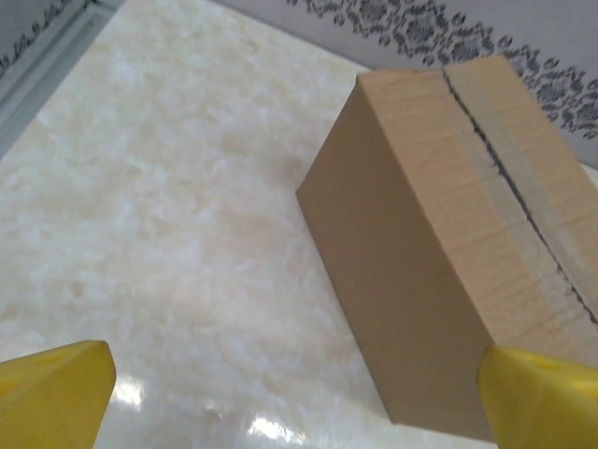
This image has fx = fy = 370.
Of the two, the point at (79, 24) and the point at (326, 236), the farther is the point at (79, 24).
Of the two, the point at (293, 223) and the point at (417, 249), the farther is the point at (293, 223).
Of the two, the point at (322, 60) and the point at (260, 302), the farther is the point at (322, 60).
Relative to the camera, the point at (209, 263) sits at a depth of 32.7cm.
